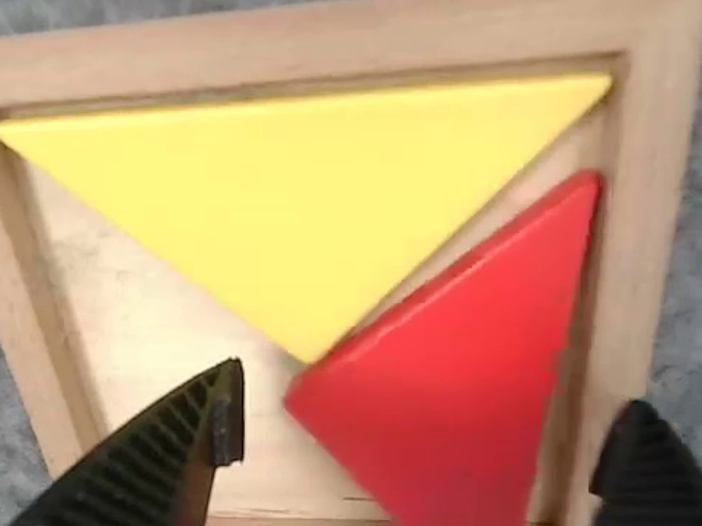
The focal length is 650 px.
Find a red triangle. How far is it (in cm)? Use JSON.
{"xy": [468, 433], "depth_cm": 13.2}
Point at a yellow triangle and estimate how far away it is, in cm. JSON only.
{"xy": [286, 193], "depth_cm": 11.3}
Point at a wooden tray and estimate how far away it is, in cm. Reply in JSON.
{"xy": [300, 25], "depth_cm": 10.1}
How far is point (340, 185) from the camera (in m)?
0.11
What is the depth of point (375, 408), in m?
0.13
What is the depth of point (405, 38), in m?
0.10
